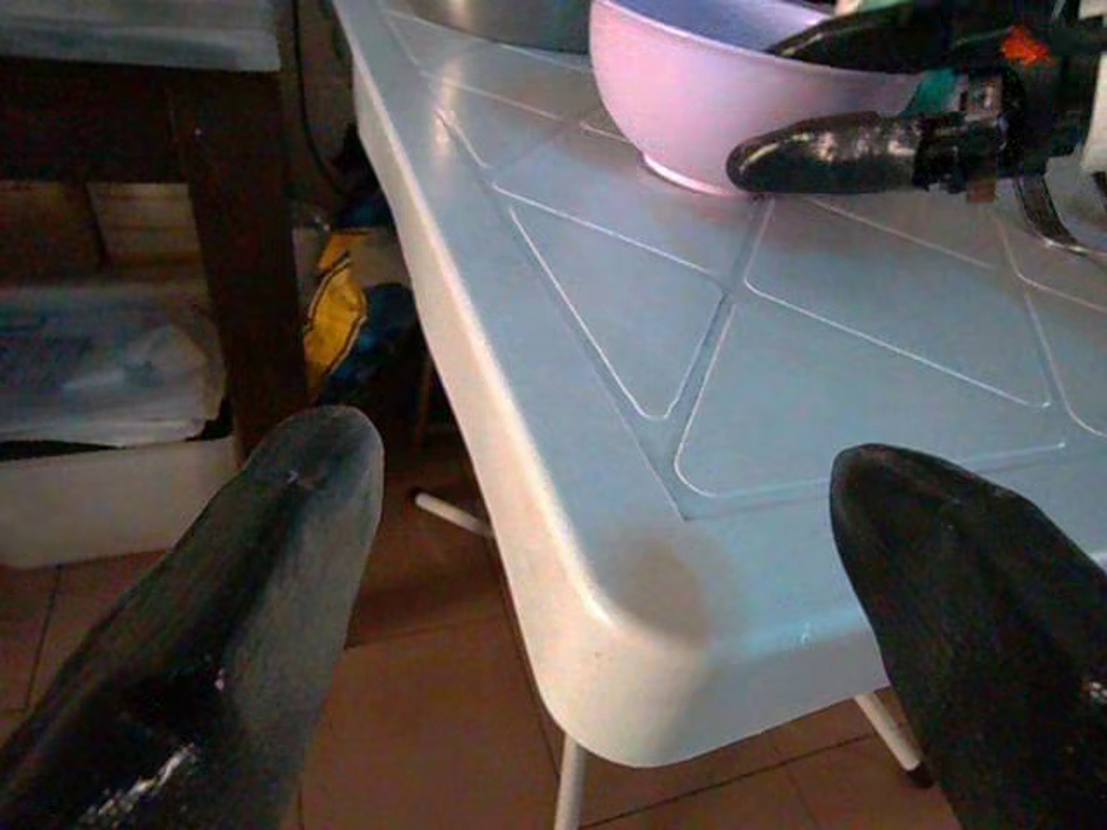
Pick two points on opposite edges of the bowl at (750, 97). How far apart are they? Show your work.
Actual size ≈ 11.7 cm
Opposite edges: (602, 97), (908, 97)
Apparent size = 908 - 602 = 306 px
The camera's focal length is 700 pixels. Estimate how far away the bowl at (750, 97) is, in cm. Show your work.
Distance from the camera = focal length · actual size / apparent size = 700 · 11.7 / 306 = 26.8 cm
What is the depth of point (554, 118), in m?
0.36
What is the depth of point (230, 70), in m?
0.40
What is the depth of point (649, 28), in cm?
25.3
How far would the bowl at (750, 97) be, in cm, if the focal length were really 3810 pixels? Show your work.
Distance from the camera = focal length · actual size / apparent size = 3810 · 11.7 / 306 = 145.7 cm
